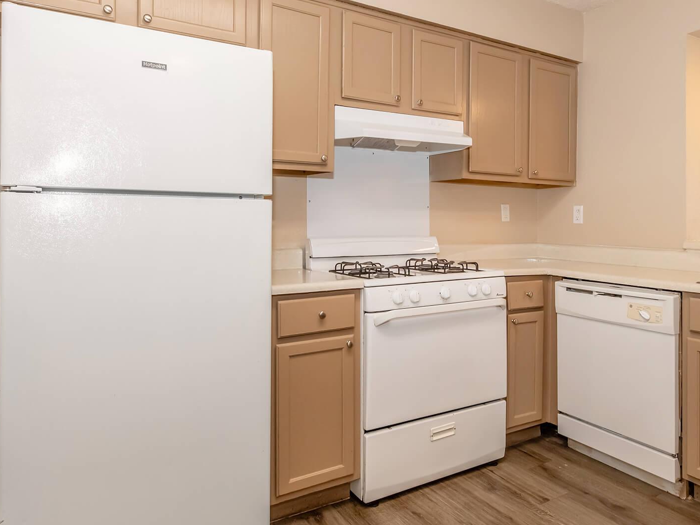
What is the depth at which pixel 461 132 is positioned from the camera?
284 cm

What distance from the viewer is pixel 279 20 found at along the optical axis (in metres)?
2.33

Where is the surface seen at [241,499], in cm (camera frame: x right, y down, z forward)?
(-35, 79, 195)

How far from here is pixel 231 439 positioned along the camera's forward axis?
1.92m

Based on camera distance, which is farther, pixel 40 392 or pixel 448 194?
pixel 448 194

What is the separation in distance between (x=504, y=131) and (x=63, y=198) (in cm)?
225

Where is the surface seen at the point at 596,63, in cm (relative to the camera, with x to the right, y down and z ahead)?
(155, -125, 318)

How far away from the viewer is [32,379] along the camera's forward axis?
1.65 m

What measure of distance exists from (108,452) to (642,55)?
125 inches

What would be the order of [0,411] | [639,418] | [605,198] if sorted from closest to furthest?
[0,411] → [639,418] → [605,198]

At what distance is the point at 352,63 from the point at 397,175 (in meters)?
0.74

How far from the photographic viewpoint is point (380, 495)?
7.75 feet

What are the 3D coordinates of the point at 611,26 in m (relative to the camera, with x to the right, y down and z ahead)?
(1.60, -1.44, 3.06)

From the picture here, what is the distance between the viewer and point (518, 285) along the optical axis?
9.03ft

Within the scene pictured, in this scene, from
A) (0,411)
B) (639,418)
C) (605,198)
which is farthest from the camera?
(605,198)

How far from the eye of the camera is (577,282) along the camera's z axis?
8.74ft

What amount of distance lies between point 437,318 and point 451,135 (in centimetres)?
98

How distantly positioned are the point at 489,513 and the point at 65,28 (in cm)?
228

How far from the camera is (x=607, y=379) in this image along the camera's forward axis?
2.54 metres

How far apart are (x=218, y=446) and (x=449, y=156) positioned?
6.32 ft

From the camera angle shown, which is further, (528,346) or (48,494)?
(528,346)

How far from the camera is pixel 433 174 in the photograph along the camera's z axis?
3.14 meters

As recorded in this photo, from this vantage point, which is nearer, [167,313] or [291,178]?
[167,313]
